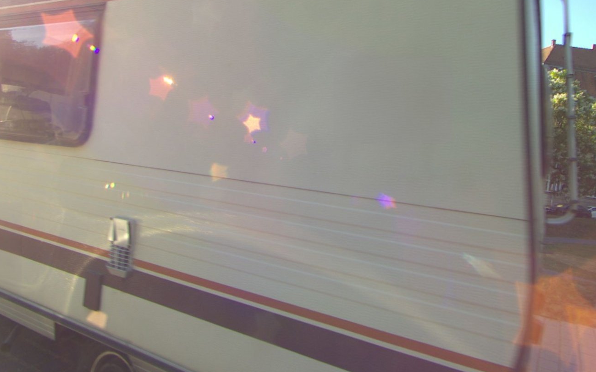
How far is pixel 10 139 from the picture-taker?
2.39m

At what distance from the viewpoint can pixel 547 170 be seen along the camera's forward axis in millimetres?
1158

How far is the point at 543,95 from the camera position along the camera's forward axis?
47.4 inches

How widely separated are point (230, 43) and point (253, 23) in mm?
119

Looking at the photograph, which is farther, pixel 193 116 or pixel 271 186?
pixel 193 116

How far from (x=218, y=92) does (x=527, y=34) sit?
100cm

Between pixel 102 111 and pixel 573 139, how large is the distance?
2.68 metres

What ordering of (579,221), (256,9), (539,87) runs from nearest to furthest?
(539,87)
(256,9)
(579,221)

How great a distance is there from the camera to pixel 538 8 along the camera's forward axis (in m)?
1.24

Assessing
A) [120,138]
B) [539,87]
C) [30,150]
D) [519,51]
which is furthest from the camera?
[30,150]

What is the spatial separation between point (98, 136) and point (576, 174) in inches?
105

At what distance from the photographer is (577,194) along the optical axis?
8.74 ft

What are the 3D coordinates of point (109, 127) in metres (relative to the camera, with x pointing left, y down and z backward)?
(0.85, -0.26, -2.04)

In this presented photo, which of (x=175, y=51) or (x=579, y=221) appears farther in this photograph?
(x=579, y=221)

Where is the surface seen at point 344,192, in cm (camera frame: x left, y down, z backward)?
(-16, 2, -149)

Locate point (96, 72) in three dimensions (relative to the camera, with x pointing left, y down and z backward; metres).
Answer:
(0.93, -0.51, -2.07)

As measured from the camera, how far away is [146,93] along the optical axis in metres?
1.94

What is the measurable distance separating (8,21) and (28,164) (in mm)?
753

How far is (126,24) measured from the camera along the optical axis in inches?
77.5

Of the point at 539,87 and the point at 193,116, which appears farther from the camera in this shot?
the point at 193,116

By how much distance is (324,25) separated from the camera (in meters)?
1.54

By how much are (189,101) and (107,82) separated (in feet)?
1.59

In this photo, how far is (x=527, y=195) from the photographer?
111cm
